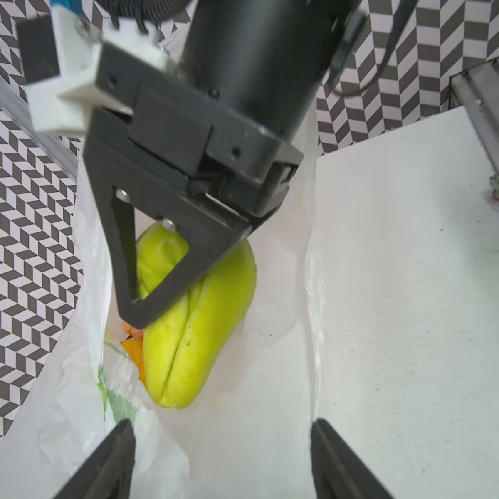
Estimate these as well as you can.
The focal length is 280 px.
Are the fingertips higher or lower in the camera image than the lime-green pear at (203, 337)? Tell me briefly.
The fingertips are lower in the camera image.
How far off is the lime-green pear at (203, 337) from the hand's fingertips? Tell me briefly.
About 1.8 in straight-line.
